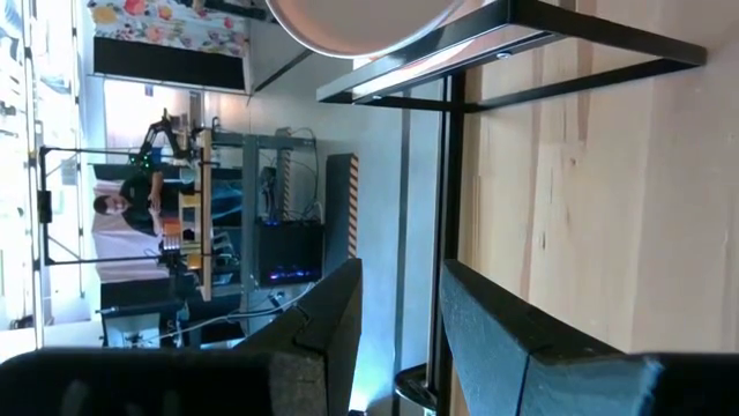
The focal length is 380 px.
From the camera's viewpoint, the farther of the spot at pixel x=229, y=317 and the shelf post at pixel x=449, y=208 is the spot at pixel x=229, y=317.
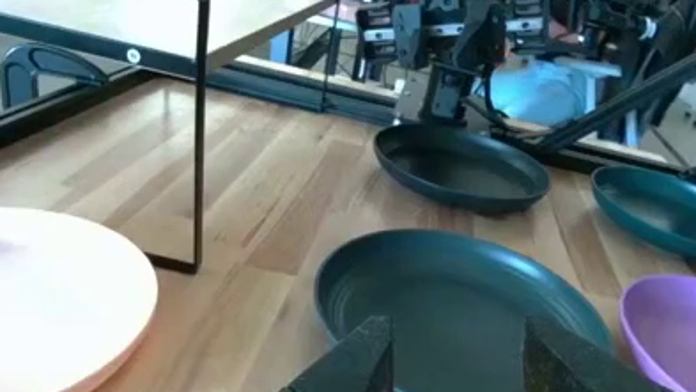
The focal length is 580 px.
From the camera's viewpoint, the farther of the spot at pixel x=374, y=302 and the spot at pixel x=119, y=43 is the spot at pixel x=374, y=302.
